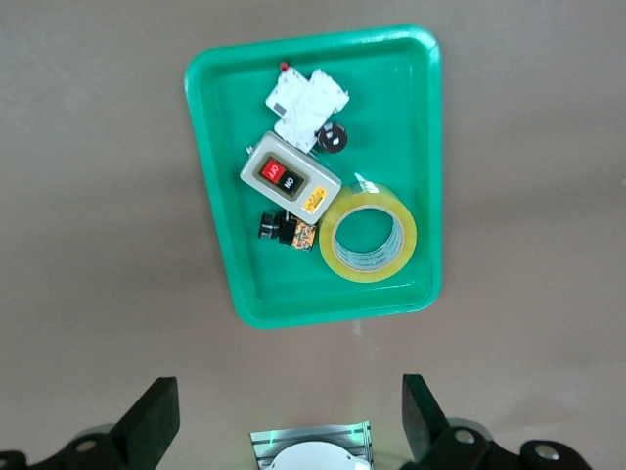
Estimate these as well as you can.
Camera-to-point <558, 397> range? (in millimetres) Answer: That's 586 mm.
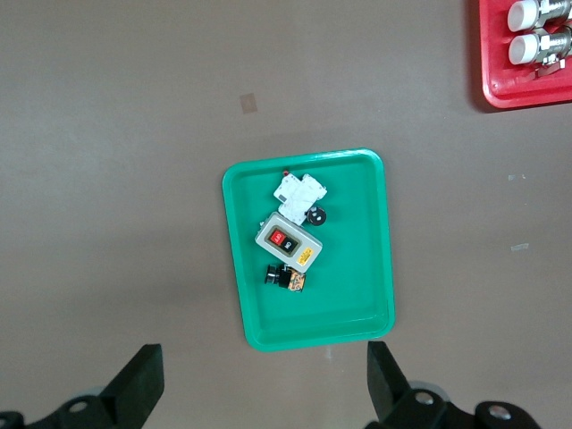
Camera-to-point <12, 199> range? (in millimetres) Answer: That's 583 mm.
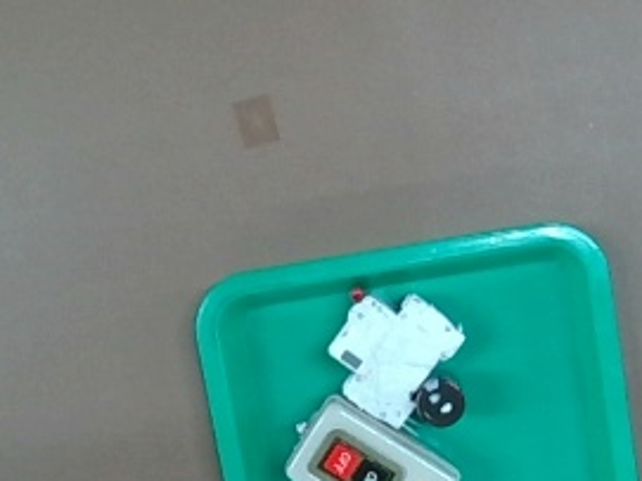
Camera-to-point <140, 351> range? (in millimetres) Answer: That's 615 mm.
